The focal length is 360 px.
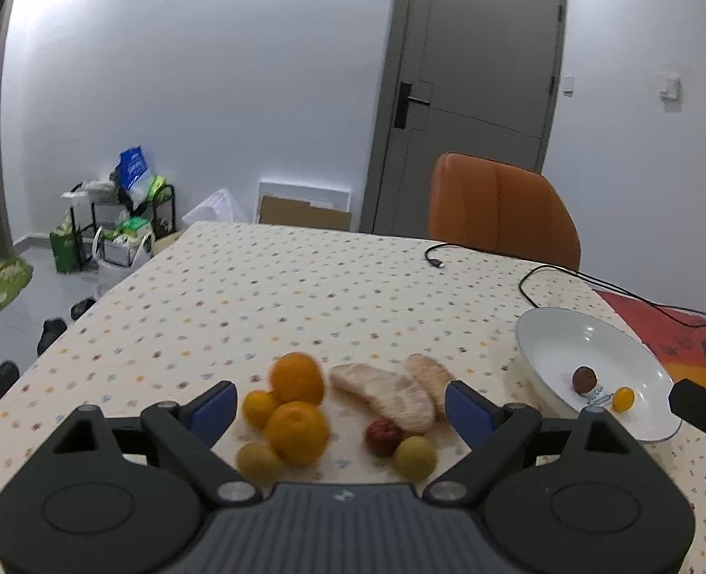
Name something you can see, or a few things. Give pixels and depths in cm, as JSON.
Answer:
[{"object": "orange chair", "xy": [503, 209], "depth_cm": 79.0}, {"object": "small yellow fruit", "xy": [623, 399], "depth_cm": 26.4}, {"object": "white plate", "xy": [556, 335], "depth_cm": 35.9}, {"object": "dark red date", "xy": [584, 379], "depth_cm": 28.9}]

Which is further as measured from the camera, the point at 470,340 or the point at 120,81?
the point at 120,81

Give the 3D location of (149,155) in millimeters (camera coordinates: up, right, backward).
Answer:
(726, -1098, -1658)

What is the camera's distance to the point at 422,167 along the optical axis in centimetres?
170.9

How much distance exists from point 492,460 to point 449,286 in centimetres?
42.3

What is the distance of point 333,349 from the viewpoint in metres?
0.32

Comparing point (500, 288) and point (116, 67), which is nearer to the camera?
point (500, 288)

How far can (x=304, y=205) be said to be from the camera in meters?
1.74

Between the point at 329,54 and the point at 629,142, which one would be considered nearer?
the point at 629,142

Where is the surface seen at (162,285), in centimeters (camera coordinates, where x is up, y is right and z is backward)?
(0.4, -21.8, -37.5)

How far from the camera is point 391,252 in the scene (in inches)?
21.67

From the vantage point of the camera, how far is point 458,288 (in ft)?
1.56

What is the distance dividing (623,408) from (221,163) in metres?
1.87

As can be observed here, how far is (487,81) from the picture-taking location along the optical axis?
58.97 inches

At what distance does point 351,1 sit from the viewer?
1.34m

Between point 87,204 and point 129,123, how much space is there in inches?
21.91

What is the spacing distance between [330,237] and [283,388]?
36.8cm

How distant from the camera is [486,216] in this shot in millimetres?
758
